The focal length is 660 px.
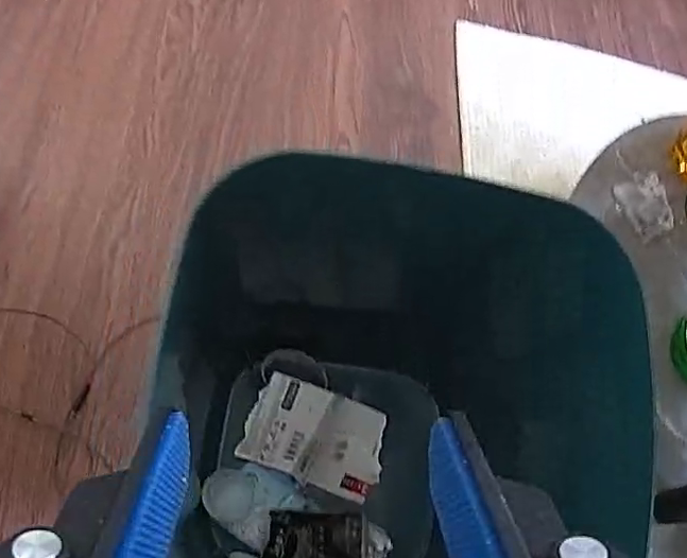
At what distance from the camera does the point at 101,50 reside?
2.104 feet

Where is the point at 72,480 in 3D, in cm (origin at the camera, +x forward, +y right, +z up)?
(48.1, -21.8, -16.6)

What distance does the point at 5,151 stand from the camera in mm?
581

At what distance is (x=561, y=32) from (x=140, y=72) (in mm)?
512

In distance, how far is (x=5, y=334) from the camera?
515mm

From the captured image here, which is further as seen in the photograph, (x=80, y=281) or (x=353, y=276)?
(x=80, y=281)

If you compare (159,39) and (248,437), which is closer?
(248,437)

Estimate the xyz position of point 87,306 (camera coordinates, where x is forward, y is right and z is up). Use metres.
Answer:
(0.537, -0.222, -0.025)

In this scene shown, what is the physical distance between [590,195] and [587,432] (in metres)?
0.238

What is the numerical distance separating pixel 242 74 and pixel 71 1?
23.8 centimetres

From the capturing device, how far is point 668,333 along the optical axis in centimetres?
46.0

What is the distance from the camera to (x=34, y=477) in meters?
0.475

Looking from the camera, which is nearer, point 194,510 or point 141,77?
point 194,510

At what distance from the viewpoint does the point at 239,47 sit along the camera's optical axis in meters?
0.667

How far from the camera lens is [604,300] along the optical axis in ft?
1.037

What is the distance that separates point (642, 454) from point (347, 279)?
212mm

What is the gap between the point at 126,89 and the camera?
2.058 feet
